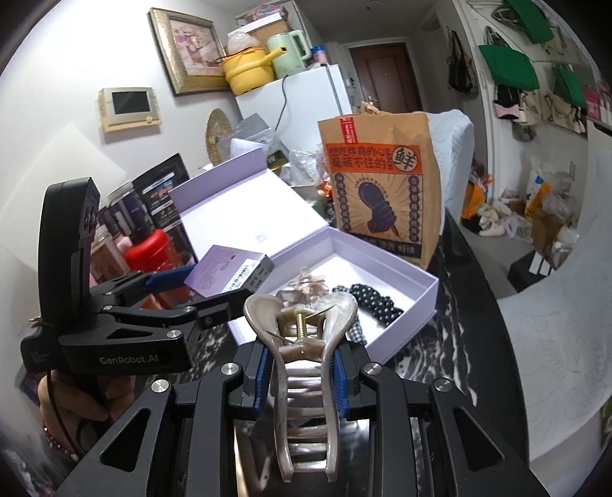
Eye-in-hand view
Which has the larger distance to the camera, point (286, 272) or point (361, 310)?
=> point (286, 272)
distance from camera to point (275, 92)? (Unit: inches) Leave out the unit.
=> 33.8
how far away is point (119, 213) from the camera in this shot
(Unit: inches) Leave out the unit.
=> 13.2
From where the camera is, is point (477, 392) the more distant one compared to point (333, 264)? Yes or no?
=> no
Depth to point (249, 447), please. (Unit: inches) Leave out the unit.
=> 7.5
